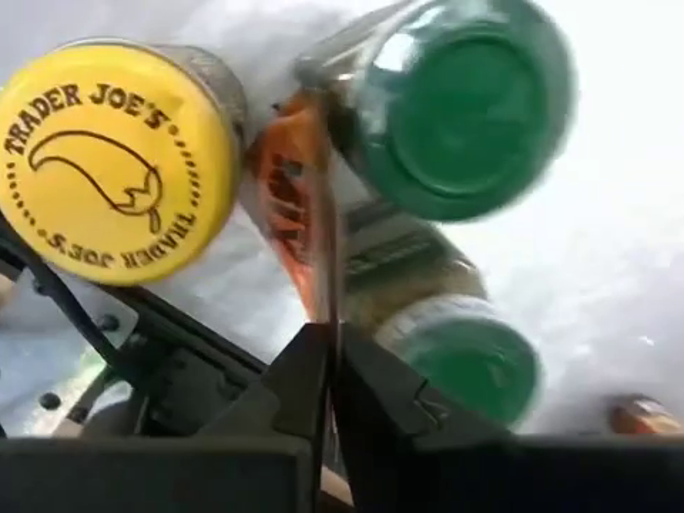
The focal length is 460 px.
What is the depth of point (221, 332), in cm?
23.6
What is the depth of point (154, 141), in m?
0.086
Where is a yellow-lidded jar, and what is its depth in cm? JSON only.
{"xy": [113, 144], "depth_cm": 8.6}
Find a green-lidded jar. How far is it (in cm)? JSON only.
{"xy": [445, 73], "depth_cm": 8.9}
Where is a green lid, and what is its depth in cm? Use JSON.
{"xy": [473, 358], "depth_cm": 11.7}
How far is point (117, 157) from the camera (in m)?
0.087
